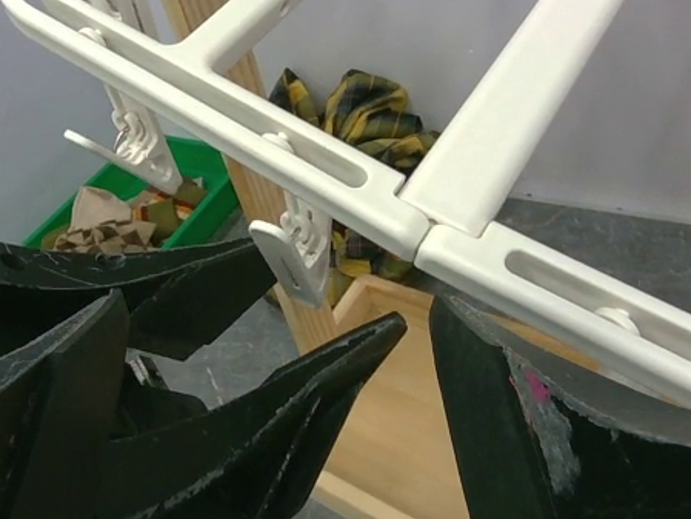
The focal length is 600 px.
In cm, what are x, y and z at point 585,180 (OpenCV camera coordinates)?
(30.0, -10.0, 78.2)

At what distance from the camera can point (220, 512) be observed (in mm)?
165

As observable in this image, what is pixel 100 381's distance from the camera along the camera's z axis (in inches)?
4.83

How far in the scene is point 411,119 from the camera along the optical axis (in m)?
0.778

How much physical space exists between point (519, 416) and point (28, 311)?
142 mm

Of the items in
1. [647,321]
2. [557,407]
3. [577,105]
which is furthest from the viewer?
[577,105]

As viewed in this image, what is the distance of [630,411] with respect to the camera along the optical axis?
0.083 metres

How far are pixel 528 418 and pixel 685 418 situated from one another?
2.0 cm

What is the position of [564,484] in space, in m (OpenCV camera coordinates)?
(0.028, 0.029, 0.083)

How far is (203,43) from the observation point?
18.0 cm

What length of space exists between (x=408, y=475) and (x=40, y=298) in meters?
0.481

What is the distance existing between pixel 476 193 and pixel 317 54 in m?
0.714

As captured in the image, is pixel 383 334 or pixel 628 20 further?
pixel 628 20

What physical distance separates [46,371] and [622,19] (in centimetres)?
68.1

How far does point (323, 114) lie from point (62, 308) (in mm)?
712

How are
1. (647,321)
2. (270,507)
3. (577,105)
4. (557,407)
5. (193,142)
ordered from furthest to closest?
(193,142), (577,105), (270,507), (647,321), (557,407)

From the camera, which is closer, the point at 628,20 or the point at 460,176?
the point at 460,176

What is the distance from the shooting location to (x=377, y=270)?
0.709m

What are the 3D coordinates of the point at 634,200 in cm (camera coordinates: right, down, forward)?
(35.1, -7.2, 76.6)

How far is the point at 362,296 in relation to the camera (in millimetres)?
687

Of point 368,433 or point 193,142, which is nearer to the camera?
point 368,433

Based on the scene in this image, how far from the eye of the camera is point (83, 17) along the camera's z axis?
18.0cm

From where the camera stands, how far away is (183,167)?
38.67 inches
